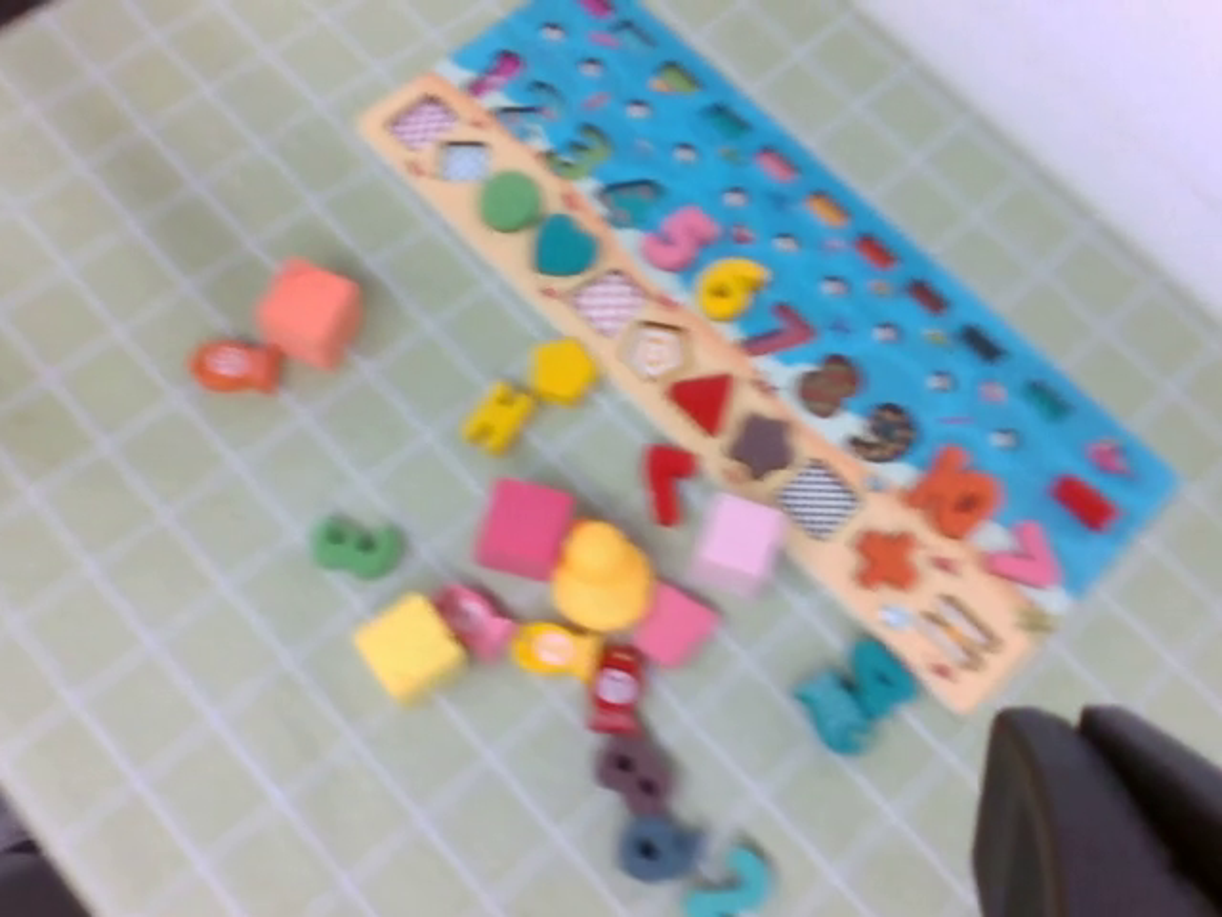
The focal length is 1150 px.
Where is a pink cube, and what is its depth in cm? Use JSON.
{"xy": [527, 516], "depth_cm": 52.7}
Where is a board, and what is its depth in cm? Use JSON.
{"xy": [957, 491], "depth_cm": 58.9}
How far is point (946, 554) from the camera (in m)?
0.581
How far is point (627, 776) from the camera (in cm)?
52.2
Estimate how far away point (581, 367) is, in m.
0.585
